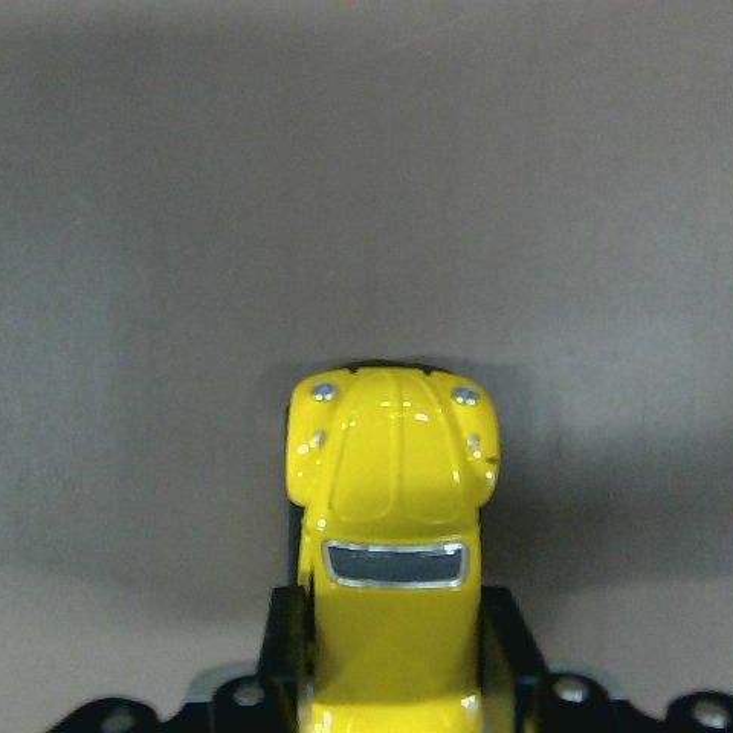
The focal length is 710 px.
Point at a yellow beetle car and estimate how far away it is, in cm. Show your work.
Position in the image: (391, 466)
Opposite edges: (300, 548), (478, 548)
Size in pixels = 478 − 300 = 178 px
Real size ≈ 3.8 cm
Distance = focal length × real size / size in pixels = 710 × 3.8 / 178 = 15.2 cm
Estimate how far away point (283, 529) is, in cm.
18.3
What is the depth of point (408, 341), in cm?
17.9
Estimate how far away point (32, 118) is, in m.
0.17
